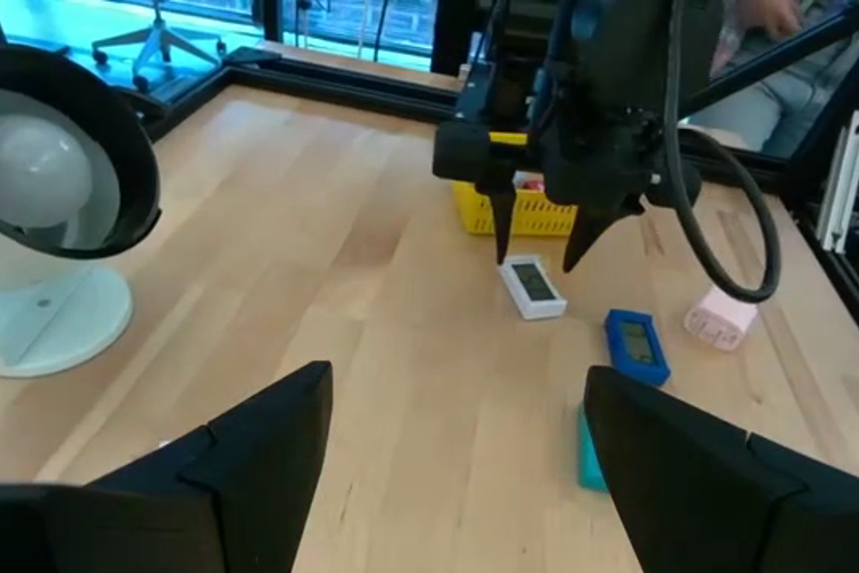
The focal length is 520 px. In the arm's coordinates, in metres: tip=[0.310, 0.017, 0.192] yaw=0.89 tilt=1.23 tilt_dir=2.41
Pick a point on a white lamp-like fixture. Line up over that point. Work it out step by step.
White lamp-like fixture: pixel (23, 163)
Going straight down, the gripper lands: below the picture
Offset right in the picture: about -0.196 m
Offset up in the picture: about 0.166 m
Picture right, in the arm's axes = (cos(yaw), sin(yaw)) = (cos(0.89), sin(0.89)) = (0.629, 0.777)
Picture up, in the arm's axes = (-sin(yaw), cos(yaw)) = (-0.777, 0.629)
Move = offset right * picture right + offset up * picture up = -0.196 * (0.629, 0.777) + 0.166 * (-0.777, 0.629) = (-0.252, -0.048) m
New position = tip + move = (0.310, 0.017) + (-0.252, -0.048) = (0.058, -0.031) m
Length of the move = sqrt((-0.252)^2 + (-0.048)^2) = 0.257 m
Lined up to begin with (within 0.02 m)? 0.257 >= 0.02, so no
